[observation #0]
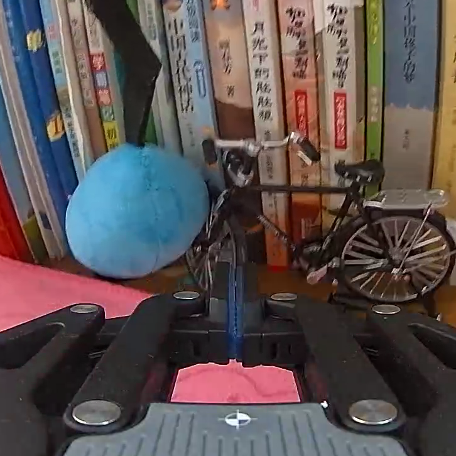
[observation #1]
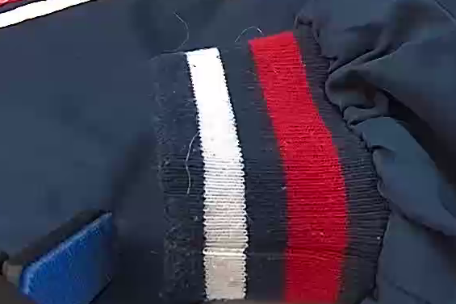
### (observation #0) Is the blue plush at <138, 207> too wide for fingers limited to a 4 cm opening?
yes

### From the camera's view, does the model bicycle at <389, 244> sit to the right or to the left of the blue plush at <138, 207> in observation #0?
right

